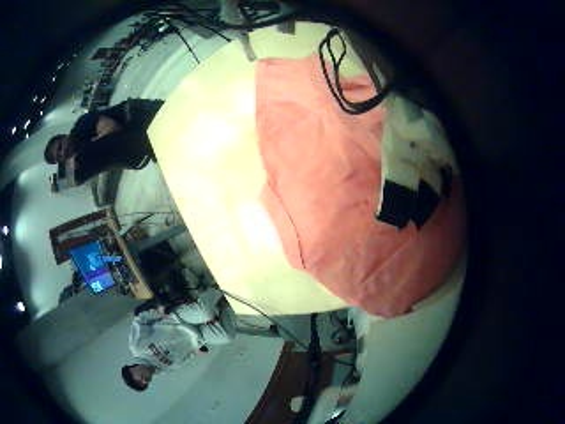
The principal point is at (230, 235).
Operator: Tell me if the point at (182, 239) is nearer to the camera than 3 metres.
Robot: yep
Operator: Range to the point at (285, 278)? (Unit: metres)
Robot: 0.30 metres
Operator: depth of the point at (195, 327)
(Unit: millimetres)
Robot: 1027 millimetres
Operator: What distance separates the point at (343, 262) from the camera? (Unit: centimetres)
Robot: 19 centimetres
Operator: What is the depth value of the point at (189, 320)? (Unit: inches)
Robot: 40 inches
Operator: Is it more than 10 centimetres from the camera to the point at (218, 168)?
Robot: yep
